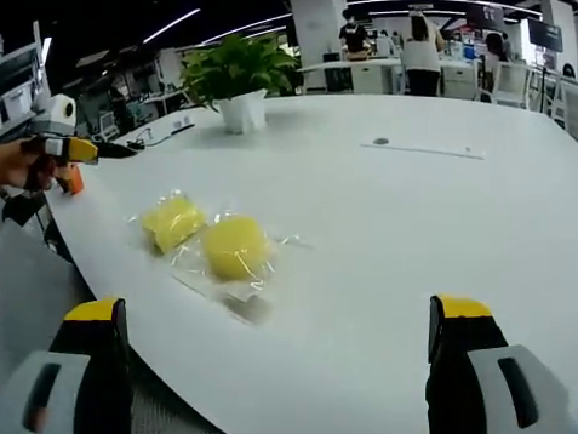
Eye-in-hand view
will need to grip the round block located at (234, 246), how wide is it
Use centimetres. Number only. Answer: 7.5
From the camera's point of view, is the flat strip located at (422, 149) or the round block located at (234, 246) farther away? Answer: flat strip
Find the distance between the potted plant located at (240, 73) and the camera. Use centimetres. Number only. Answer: 68.5
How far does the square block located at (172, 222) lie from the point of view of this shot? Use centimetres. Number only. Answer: 36.8
